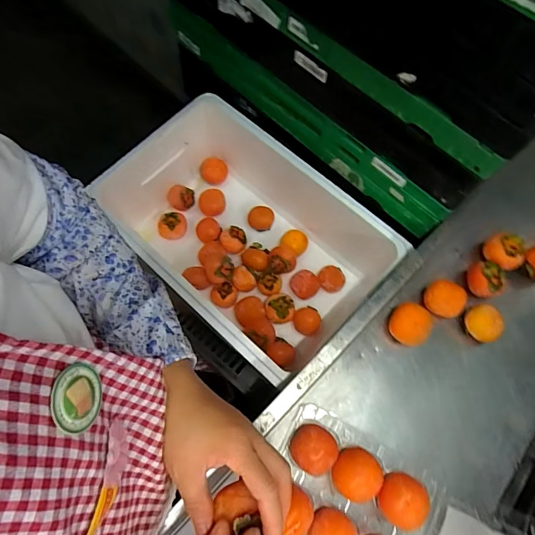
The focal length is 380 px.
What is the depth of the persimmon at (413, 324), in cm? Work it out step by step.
Opposite edges: (387, 324), (433, 324)
True size ~ 6.1 cm
Size in the image = 433 - 387 = 46 px
Distance from the camera = focal length * true size / size in the image = 380 * 6.1 / 46 = 50.4 cm
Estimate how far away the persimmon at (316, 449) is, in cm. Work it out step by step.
Opposite edges: (292, 435), (335, 462)
True size ~ 6.0 cm
Size in the image = sqrt((335 - 292)**2 + (462 - 435)**2) = 51 px
Distance from the camera = focal length * true size / size in the image = 380 * 6.0 / 51 = 44.7 cm
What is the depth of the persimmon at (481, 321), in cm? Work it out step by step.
Opposite edges: (463, 323), (504, 323)
True size ~ 5.4 cm
Size in the image = 504 - 463 = 41 px
Distance from the camera = focal length * true size / size in the image = 380 * 5.4 / 41 = 50.0 cm
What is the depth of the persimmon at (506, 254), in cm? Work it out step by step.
Opposite edges: (481, 251), (525, 251)
True size ~ 6.3 cm
Size in the image = 525 - 481 = 44 px
Distance from the camera = focal length * true size / size in the image = 380 * 6.3 / 44 = 54.4 cm
